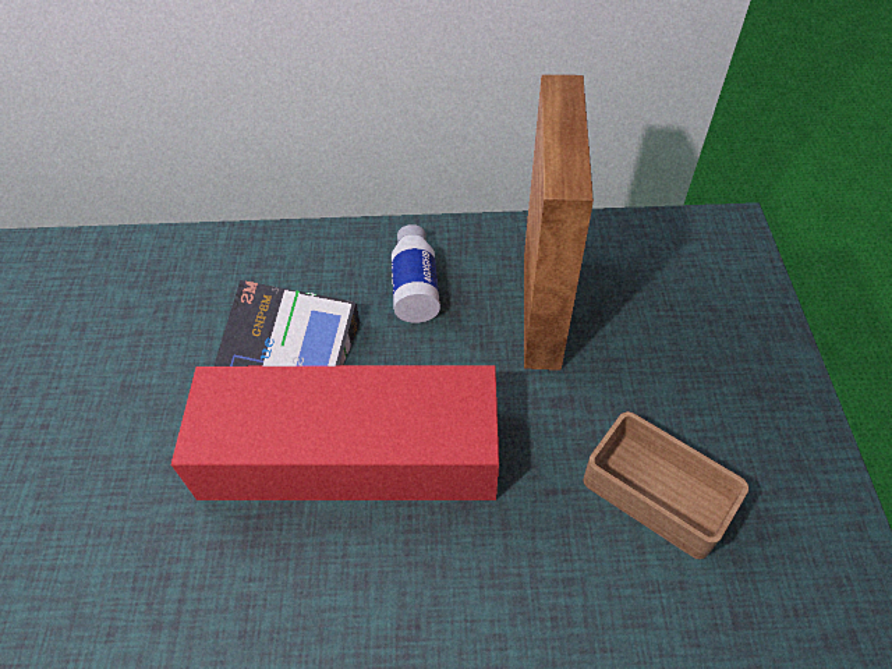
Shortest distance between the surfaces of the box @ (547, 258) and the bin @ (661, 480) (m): 0.081
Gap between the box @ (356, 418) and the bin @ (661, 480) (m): 0.076
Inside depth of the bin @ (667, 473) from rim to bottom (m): 0.033
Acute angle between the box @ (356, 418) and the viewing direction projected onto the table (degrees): 88
